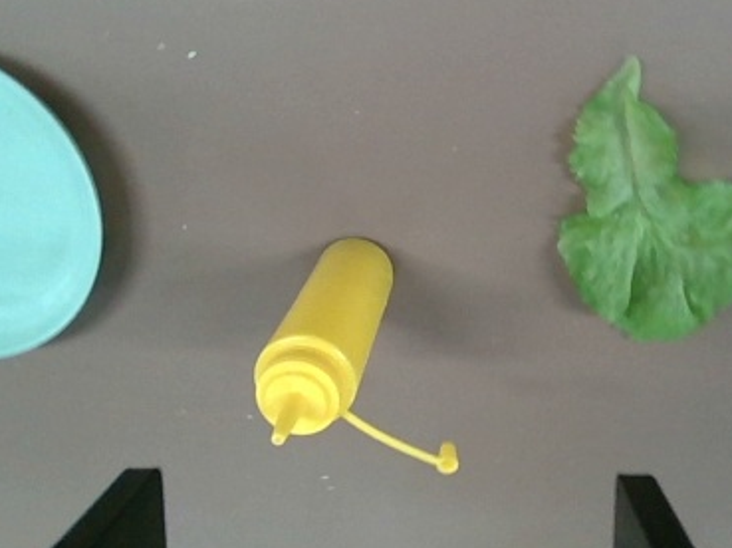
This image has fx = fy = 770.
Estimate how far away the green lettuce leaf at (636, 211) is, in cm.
48.0
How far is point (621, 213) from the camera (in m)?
0.449
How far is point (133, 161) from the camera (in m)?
0.467
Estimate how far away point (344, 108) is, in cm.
44.9
